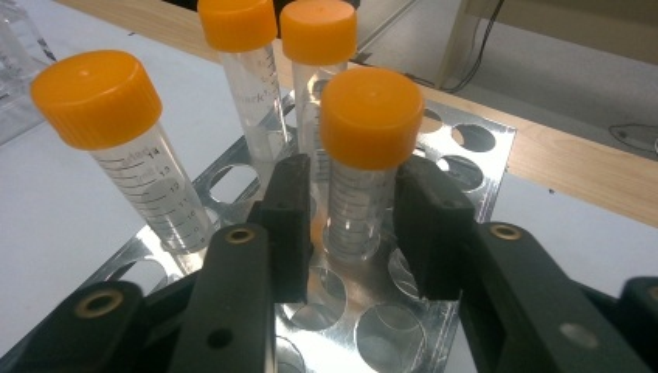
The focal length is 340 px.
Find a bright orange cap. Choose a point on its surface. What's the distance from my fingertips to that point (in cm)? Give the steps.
Where the fingertips would meet: at (355, 206), depth ≈ 11.2 cm
Bright orange cap: at (95, 95), depth ≈ 6.2 cm
Forward = object depth - fingertip depth = 6.2 - 11.2 = -5.0 cm
Right of the fingertips ≈ -5.2 cm
Down from the fingertips ≈ -2.3 cm
Straight-line distance = √(forward² + right² + down²) = √((-5.0)² + (-5.2)² + (-2.3)²) = 7.6 cm
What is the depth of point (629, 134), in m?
1.34
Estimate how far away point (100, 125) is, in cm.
6.4
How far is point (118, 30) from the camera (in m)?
0.34
